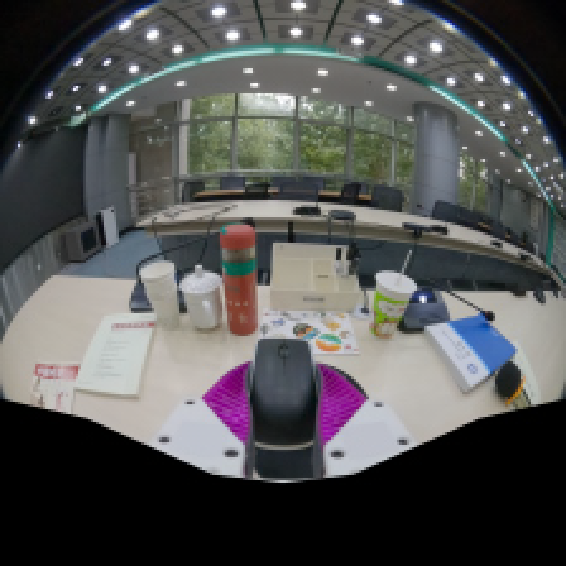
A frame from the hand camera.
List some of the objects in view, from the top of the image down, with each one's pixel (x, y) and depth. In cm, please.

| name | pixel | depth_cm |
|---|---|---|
| black desktop microphone | [418, 228] | 147.0 |
| red thermos bottle | [236, 241] | 37.1 |
| beige storage box | [304, 276] | 56.3 |
| white lidded mug | [200, 289] | 41.1 |
| white paper cup | [395, 291] | 38.3 |
| black desktop microphone | [137, 301] | 50.6 |
| colorful sticker sheet | [324, 332] | 47.6 |
| white paper document | [112, 362] | 32.5 |

